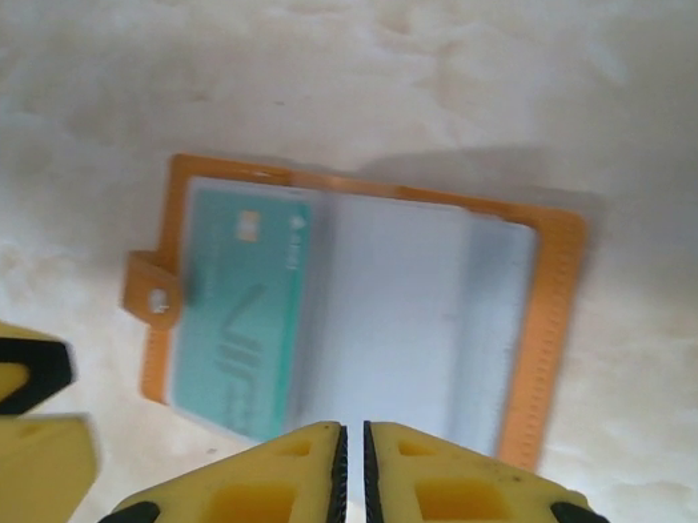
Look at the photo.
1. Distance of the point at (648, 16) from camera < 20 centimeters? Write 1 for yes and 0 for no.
1
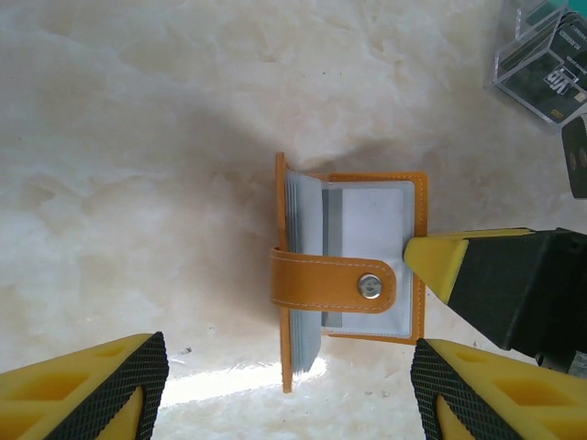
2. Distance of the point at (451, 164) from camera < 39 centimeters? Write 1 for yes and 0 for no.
1
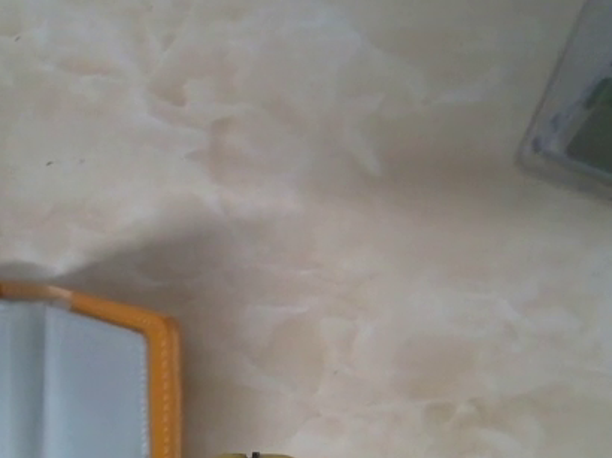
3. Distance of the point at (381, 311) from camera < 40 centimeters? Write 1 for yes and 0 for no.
1
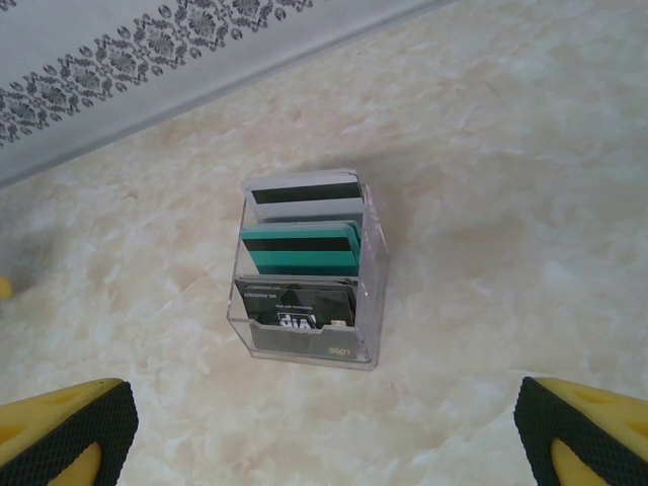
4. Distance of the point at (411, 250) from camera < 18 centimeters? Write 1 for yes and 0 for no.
0
